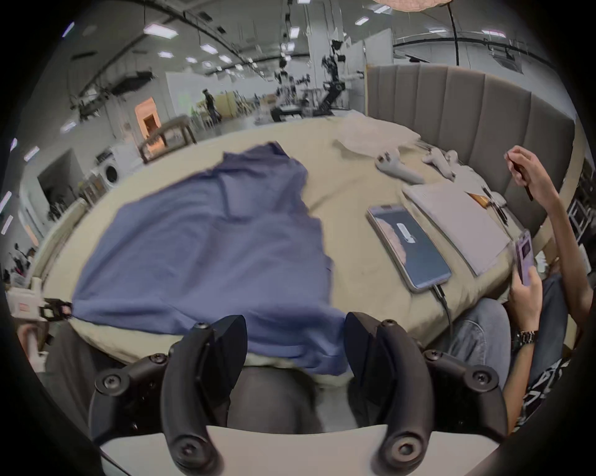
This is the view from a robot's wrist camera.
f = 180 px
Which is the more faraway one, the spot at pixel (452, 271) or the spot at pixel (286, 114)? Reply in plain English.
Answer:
It would be the spot at pixel (286, 114).
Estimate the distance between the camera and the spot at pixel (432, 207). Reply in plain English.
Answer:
Somewhere near 252 millimeters.
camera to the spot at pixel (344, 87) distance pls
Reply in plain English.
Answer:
Somewhere near 1910 millimeters.
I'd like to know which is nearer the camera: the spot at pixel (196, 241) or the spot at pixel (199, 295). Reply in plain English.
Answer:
The closer one is the spot at pixel (199, 295).
